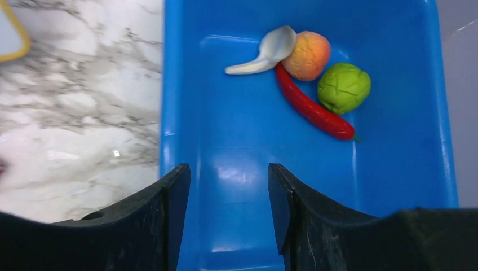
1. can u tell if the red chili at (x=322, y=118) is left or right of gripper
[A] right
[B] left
[A] right
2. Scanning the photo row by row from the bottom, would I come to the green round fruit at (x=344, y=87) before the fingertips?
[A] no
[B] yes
[A] no
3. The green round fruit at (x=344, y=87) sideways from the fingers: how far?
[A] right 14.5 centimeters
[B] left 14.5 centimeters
[A] right 14.5 centimeters
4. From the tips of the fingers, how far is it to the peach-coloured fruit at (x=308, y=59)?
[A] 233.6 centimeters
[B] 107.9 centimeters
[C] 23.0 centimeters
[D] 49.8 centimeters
[C] 23.0 centimeters
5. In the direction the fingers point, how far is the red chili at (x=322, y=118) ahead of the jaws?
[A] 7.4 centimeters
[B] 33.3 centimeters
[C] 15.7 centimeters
[C] 15.7 centimeters
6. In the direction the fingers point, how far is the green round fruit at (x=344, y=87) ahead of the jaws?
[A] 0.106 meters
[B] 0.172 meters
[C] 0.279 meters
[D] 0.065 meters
[B] 0.172 meters
